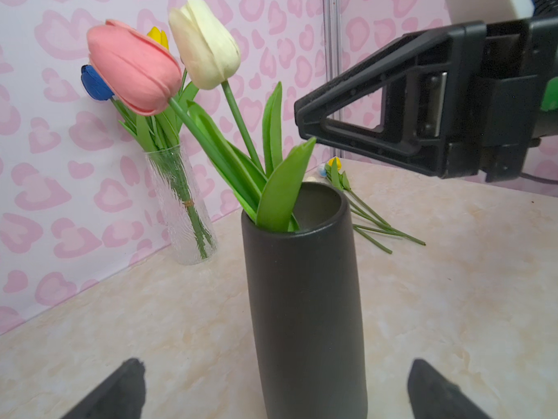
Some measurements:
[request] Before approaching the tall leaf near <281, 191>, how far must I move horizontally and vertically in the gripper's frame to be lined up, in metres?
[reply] Move the gripper 0.006 m right and 0.036 m up.
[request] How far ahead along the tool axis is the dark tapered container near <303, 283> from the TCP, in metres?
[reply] 0.063 m in the pointing direction.
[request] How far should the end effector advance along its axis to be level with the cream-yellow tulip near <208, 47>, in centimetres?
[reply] 11.8 cm more.
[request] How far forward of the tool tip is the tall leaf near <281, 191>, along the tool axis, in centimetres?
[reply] Approx. 7.0 cm.
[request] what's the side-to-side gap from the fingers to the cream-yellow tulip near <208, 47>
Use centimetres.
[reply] Close to 3.4 cm left.
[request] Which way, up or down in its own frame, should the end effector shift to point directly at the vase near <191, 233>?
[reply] For pointing at the vase near <191, 233>, the required vertical shift in the tool frame is down.
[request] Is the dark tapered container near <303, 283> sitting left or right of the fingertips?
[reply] From what I can see, right.
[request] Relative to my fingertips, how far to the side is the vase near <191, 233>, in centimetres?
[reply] Something like 14.0 cm left.
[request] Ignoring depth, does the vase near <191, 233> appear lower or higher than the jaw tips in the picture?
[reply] The vase near <191, 233> is higher in the picture.
